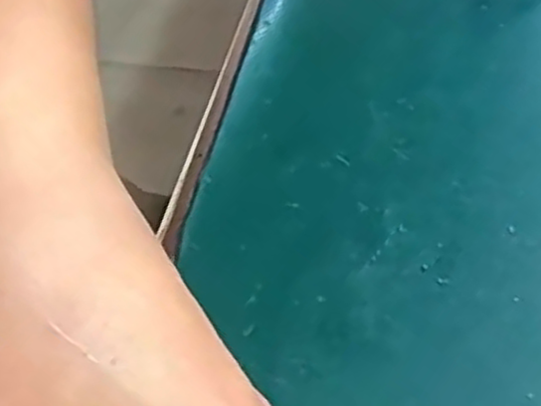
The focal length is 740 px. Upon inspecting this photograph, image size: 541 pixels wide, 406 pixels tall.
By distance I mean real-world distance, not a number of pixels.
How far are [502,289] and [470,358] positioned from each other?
0.098ft

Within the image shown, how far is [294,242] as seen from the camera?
0.266 meters

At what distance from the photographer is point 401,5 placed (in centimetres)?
35.4

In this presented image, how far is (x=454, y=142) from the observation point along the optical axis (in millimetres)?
296

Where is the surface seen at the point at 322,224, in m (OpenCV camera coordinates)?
(0.020, 0.007, 0.270)

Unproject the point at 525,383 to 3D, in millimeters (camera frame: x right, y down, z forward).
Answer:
(79, 55, 230)

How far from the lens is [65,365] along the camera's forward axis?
0.152 meters

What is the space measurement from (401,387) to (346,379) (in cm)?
1.7

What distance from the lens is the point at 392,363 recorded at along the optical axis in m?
0.238

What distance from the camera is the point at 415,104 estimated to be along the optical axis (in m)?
0.310

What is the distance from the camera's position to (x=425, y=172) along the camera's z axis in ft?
0.940

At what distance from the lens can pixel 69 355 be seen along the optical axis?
152 mm

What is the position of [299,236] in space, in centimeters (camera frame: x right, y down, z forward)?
(1.1, 1.1, 26.7)

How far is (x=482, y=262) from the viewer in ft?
0.852
